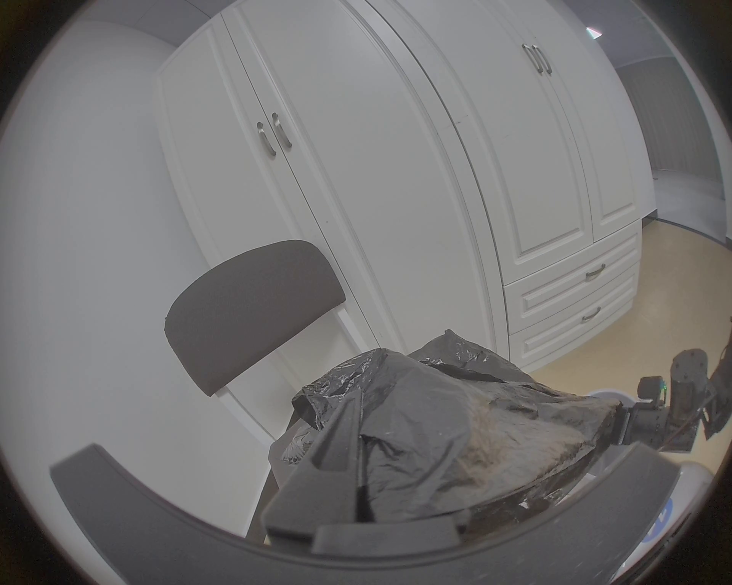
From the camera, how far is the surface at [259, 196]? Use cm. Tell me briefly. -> It's about 44.6 cm away.
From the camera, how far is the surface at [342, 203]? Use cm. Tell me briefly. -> It's about 44.4 cm away.
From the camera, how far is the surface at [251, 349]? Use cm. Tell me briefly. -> It's about 34.5 cm away.
